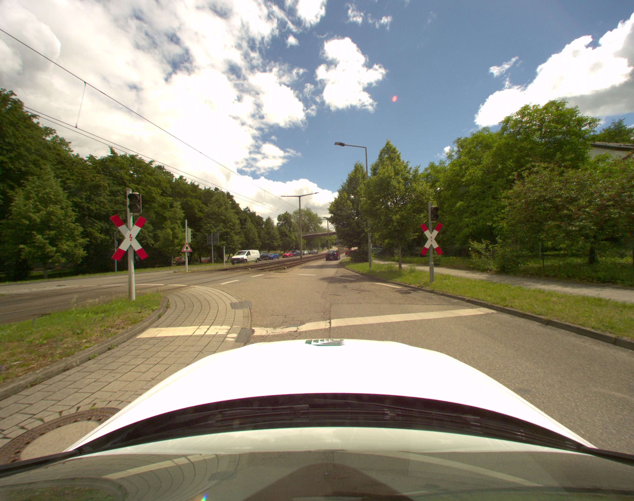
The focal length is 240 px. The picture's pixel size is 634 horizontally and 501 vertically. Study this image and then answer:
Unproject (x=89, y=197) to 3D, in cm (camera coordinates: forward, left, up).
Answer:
(2265, 2212, 491)

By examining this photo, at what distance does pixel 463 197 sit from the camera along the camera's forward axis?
17.6 m

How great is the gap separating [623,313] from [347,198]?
19.0 metres

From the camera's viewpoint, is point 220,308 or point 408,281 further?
point 408,281

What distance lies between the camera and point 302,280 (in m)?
11.8

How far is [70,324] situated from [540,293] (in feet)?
35.0

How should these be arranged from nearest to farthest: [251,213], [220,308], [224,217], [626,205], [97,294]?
[220,308] → [626,205] → [97,294] → [224,217] → [251,213]

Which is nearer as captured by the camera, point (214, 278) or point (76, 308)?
point (76, 308)

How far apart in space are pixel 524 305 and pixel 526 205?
6269mm

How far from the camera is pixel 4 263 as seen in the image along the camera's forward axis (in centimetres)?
2051

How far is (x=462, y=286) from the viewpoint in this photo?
789 cm

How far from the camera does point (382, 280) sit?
11.6 metres

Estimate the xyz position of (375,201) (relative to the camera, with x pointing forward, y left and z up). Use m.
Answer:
(13.10, -2.97, 2.57)

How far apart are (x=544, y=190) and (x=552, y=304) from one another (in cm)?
586

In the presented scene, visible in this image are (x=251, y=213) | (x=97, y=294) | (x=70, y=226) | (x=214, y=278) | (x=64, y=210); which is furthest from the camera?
(x=251, y=213)

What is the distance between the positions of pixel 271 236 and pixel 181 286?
44.9 meters

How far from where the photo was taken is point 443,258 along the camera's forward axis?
60.3ft

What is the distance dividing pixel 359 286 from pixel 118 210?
29123 millimetres

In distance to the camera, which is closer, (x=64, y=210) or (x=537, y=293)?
(x=537, y=293)

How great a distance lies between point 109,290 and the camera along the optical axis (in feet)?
33.1

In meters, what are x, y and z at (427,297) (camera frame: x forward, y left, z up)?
(7.37, -3.30, -1.49)

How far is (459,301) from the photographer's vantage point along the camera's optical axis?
22.4 feet

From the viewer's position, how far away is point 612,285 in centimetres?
697
